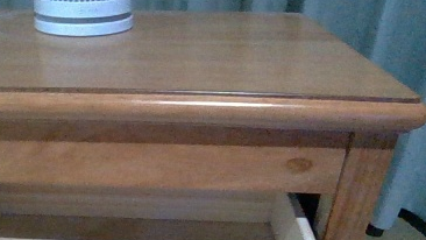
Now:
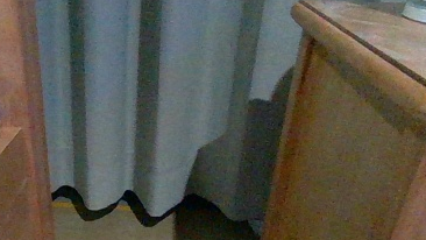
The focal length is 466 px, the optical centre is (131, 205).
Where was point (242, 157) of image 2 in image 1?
hidden
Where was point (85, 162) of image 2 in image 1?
hidden
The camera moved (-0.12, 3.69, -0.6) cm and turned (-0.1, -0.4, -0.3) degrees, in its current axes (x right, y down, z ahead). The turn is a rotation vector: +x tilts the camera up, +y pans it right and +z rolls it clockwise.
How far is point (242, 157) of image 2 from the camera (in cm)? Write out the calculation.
Same point in image 1: hidden, so can't triangulate
Depth by eye ≈ 92.3 cm
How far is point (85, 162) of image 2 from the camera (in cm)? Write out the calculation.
Same point in image 1: hidden, so can't triangulate
Depth by eye ≈ 96.9 cm
